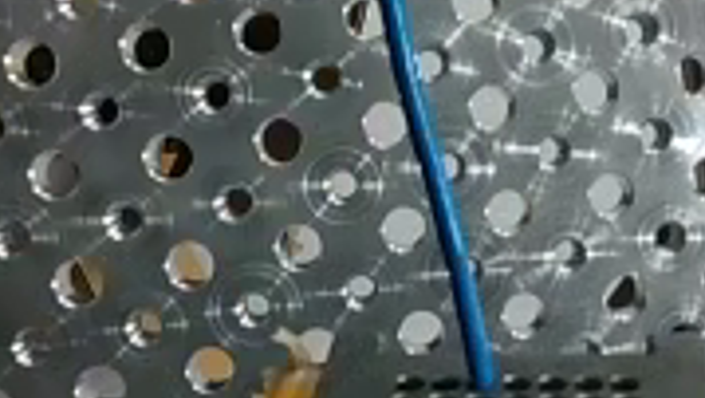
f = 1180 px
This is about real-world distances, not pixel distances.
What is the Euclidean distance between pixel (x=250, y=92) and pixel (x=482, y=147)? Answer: 0.044 m
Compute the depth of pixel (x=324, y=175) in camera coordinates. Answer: 0.222 m
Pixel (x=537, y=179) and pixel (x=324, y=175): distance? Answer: 0.040 m
